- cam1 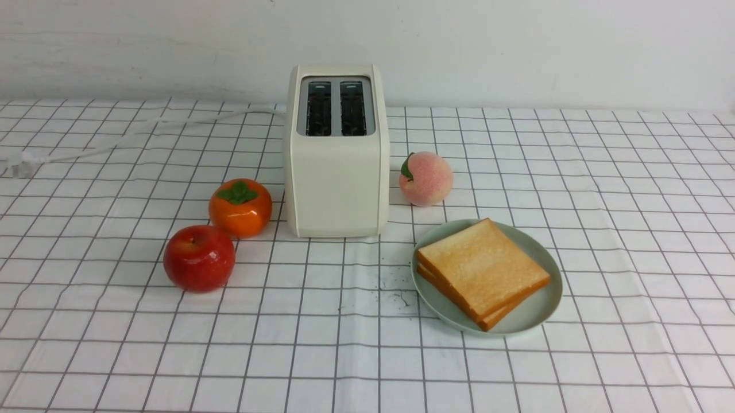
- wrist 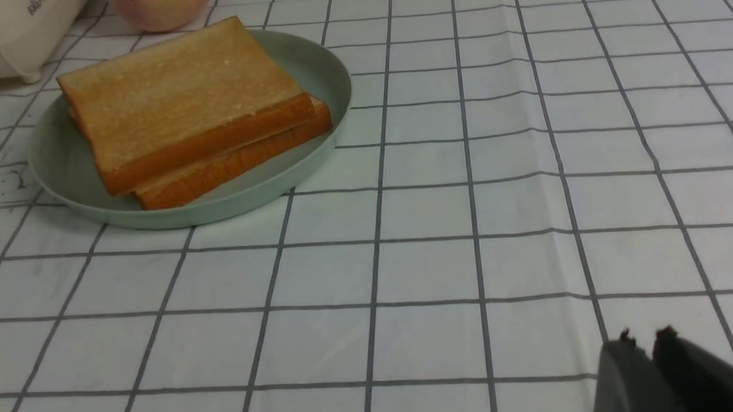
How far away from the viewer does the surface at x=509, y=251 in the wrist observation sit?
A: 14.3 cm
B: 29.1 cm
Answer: B
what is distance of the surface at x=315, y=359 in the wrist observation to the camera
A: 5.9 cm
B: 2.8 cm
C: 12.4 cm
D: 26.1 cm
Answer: D
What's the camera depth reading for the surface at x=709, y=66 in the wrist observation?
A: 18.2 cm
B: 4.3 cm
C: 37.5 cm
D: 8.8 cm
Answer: C
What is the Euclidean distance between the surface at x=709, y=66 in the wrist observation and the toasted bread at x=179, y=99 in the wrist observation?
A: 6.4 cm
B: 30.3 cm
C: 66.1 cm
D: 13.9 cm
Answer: B
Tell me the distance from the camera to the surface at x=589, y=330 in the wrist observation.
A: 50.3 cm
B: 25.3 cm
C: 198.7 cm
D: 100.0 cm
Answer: B
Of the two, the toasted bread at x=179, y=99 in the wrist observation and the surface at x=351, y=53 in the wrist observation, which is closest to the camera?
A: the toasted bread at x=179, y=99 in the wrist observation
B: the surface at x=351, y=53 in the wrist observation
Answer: A
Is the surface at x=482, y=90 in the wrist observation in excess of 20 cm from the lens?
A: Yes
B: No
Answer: A
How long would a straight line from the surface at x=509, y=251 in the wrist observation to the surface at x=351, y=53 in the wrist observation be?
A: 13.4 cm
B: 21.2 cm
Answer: B
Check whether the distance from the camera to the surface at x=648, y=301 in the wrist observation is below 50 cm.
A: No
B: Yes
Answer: B
